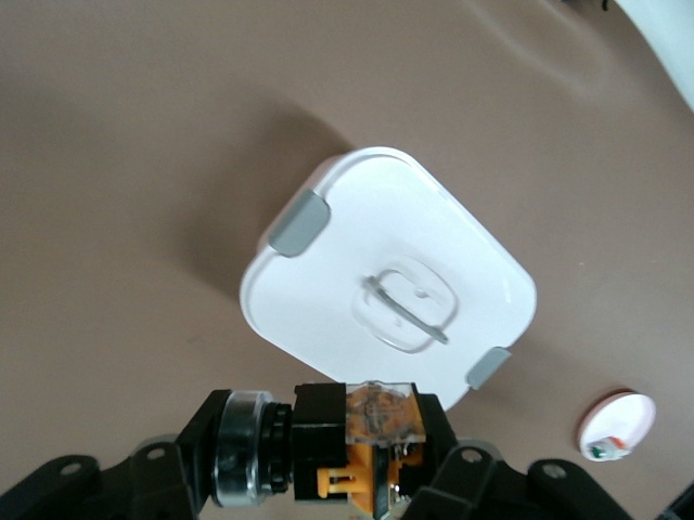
range to the orange switch @ (x=363, y=439) = 11.9 cm
nearer the camera, the spot at pixel (x=455, y=431) or the spot at pixel (x=14, y=342) = the spot at pixel (x=14, y=342)
the spot at pixel (x=232, y=469) vs the spot at pixel (x=52, y=415) nearer = the spot at pixel (x=232, y=469)
depth separation the spot at pixel (x=586, y=221) to the spot at pixel (x=496, y=413) = 11.9 cm
direct distance the spot at pixel (x=586, y=221)–the orange switch @ (x=363, y=439) = 68.7 cm
line length the spot at pixel (x=14, y=342) to the spot at pixel (x=496, y=413) = 77.2 cm
